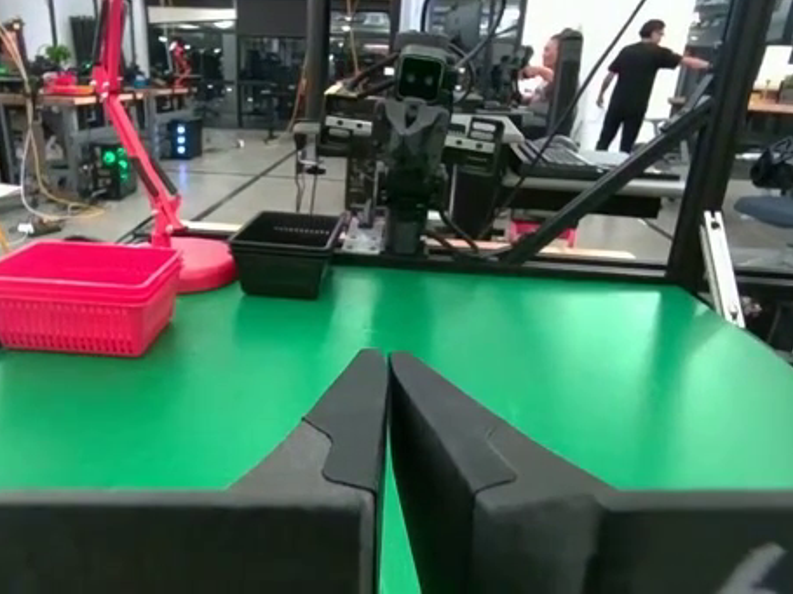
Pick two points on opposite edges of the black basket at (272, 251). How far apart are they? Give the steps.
Real size ≈ 10.7 cm
Edge pixels: (231, 251), (330, 258)
Apparent size = sqrt((330 - 231)^2 + (258 - 251)^2) = 99 px
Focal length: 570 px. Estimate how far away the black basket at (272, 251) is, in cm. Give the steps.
Depth = focal length * real size / apparent size = 570 * 10.7 / 99 = 61.6 cm
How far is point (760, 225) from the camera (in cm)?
352.9
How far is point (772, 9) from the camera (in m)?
0.62
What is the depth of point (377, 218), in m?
0.88
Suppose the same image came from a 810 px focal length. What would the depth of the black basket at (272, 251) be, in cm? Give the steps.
Depth = focal length * real size / apparent size = 810 * 10.7 / 99 = 87.5 cm
